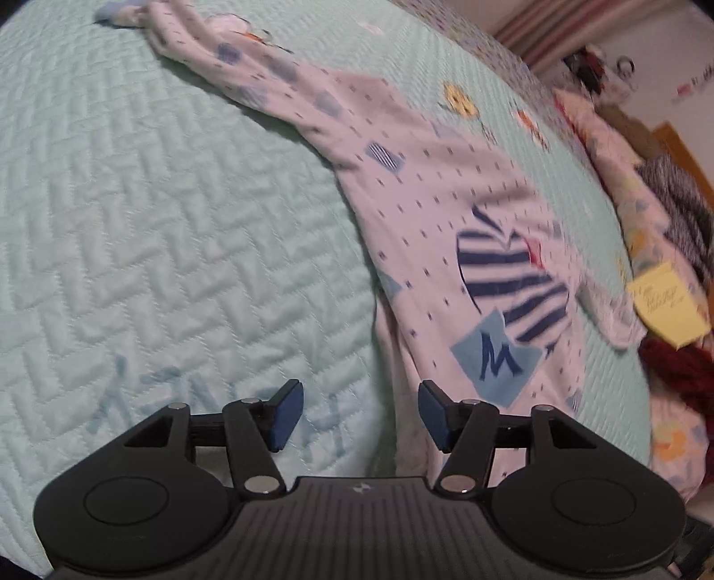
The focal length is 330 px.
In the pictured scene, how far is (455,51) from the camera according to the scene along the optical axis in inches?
21.52

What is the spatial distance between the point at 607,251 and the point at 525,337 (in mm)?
557

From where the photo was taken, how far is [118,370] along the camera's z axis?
0.124 metres

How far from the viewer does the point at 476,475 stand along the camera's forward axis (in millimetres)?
63

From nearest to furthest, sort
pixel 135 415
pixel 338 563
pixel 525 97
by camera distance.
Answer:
pixel 338 563 → pixel 135 415 → pixel 525 97

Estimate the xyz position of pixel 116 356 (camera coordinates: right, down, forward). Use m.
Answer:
(-0.114, 0.022, 0.125)

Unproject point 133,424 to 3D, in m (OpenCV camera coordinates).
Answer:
(-0.103, 0.052, 0.120)

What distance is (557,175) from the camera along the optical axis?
550mm

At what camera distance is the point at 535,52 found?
1.517 meters

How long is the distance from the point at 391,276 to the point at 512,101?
0.679 meters

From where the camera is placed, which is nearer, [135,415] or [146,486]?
[146,486]

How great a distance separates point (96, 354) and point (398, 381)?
165 millimetres

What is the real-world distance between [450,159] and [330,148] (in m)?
0.135

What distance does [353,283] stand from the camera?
20.6 centimetres

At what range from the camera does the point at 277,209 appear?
19.4cm

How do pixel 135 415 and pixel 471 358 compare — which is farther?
pixel 471 358

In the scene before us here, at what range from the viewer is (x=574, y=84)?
1.464 metres

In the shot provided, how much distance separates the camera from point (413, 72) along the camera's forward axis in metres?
0.377

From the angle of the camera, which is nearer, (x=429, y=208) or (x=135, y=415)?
(x=135, y=415)

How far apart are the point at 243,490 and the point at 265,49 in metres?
0.301

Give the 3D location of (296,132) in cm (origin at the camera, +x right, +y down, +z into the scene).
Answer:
(-4.8, -13.3, 22.2)

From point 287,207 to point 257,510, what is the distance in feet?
0.590

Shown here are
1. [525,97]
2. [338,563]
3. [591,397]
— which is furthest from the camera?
[525,97]
